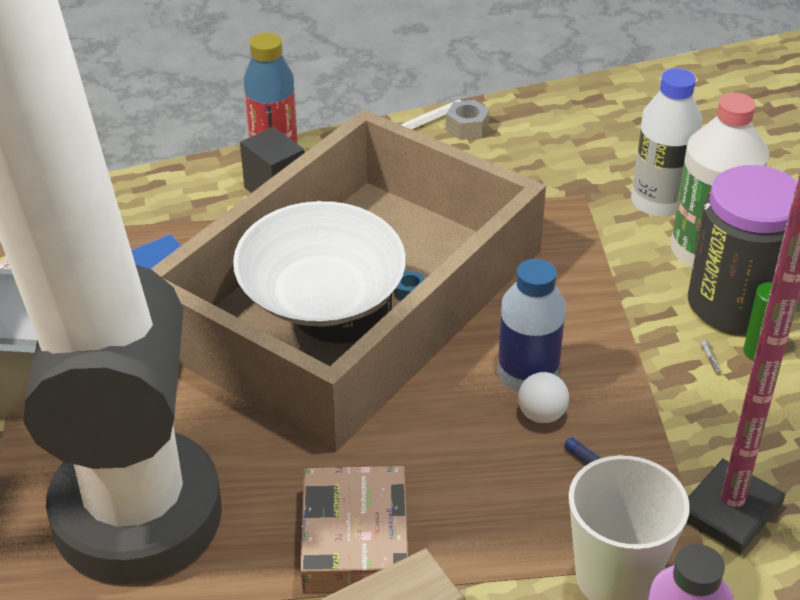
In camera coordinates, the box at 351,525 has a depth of 96.8 centimeters.
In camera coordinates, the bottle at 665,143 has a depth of 122.1 centimeters.
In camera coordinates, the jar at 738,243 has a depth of 108.8 centimeters.
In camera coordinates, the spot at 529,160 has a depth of 134.0 centimeters.
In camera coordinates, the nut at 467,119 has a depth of 135.7 centimeters.
